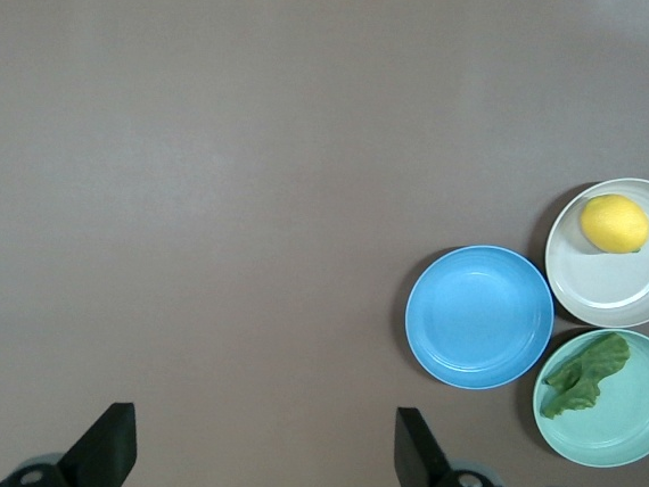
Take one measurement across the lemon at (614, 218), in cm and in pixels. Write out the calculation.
Physical size ≈ 7.3 cm
Edges: (614, 195), (614, 253)
Size in pixels = 253 - 195 = 58 px
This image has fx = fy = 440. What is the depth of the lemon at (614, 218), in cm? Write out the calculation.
Distance from the camera = focal length × physical size / size in pixels = 440 × 7.3 / 58 = 55.4 cm
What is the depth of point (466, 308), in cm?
60.6
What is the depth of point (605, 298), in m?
0.59
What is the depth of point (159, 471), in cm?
65.8
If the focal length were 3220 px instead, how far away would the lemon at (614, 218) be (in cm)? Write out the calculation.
Distance from the camera = focal length × physical size / size in pixels = 3220 × 7.3 / 58 = 405.3 cm
